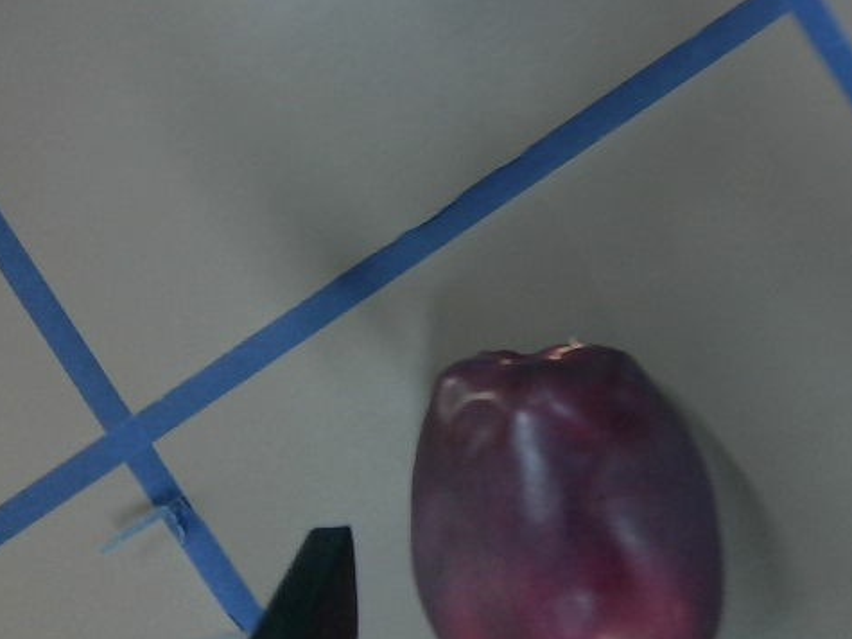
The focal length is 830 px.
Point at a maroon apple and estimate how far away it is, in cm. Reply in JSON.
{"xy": [567, 550], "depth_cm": 19.9}
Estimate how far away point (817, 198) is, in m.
0.230
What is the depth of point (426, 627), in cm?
23.5
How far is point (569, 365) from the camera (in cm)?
21.6
